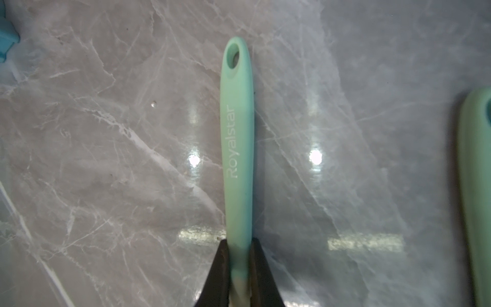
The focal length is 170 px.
Prompt: How far left or right should I steer the arm to line up with the spatula near (236, 132)? Give it in meters. Reply in plain English.
Response: Something like 0.003 metres left.

Prompt: Along the direction of approach, how far does the spatula near (236, 132) lie ahead of the tips? Give it in meters. Reply in plain English.
Response: 0.018 metres along the approach axis.

Prompt: As viewed from the wrist camera, by how much is the spatula near (236, 132) above or below the gripper's line? Give it in meters. Reply in plain English.
Response: Estimate: 0.057 metres up.

